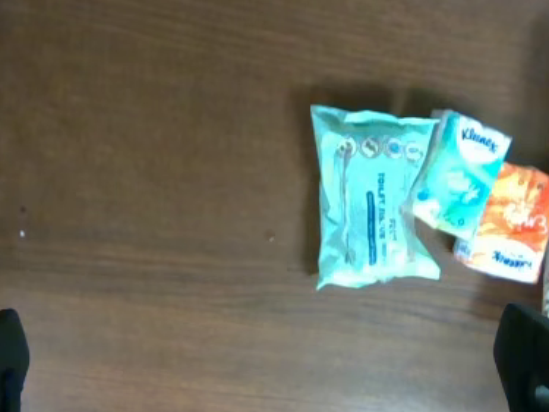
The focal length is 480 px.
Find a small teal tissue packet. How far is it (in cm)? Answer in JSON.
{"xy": [372, 144], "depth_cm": 30.6}
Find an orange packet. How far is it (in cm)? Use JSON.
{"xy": [505, 249], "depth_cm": 32.5}
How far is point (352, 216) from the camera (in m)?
0.312
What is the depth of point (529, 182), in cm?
32.3
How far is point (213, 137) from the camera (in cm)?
32.6
